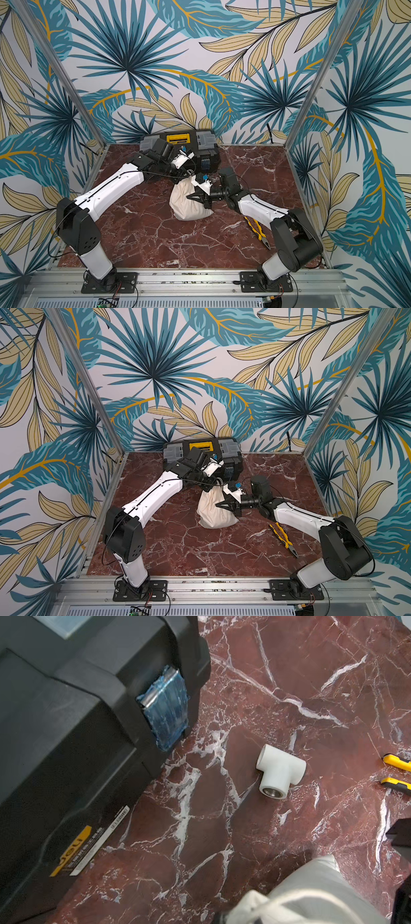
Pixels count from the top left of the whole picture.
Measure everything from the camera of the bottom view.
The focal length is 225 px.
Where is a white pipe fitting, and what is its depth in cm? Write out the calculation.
Position in the image: (280, 771)
Edge pixels: (256, 765), (298, 783)
Span in the image = √((298 - 256)² + (783 - 765)²) = 46 px
True span ≈ 6.2 cm
Depth = focal length · true span / span in the image = 225 · 6.2 / 46 = 30.3 cm
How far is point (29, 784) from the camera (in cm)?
12.9
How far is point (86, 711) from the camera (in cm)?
13.7
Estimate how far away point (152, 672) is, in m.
0.174
